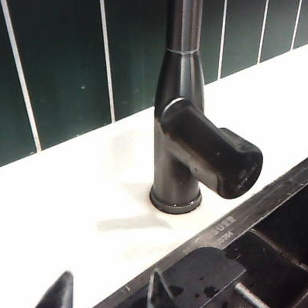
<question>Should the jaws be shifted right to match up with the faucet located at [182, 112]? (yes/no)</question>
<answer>yes</answer>
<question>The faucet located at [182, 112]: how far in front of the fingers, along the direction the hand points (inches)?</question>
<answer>Roughly 6.7 inches ahead of the tips.</answer>
